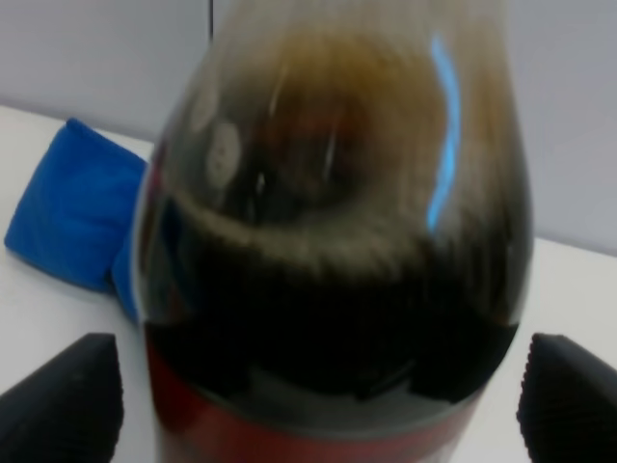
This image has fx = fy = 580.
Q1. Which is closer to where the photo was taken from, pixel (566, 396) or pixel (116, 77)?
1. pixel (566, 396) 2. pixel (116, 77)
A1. 1

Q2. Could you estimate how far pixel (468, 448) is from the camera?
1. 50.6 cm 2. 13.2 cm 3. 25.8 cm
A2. 3

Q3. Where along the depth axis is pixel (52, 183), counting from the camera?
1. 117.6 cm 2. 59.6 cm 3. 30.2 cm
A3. 3

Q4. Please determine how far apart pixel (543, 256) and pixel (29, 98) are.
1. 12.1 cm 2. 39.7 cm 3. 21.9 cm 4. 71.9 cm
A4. 2

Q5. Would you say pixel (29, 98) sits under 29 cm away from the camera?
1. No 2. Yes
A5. 1

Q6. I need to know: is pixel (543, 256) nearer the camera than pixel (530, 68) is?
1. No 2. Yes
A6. 1

